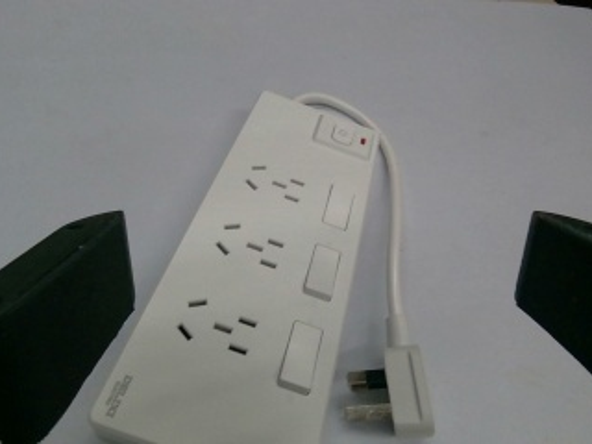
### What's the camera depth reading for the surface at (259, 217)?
21.0 cm

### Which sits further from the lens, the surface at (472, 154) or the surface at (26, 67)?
the surface at (472, 154)

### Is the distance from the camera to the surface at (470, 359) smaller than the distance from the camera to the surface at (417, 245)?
yes

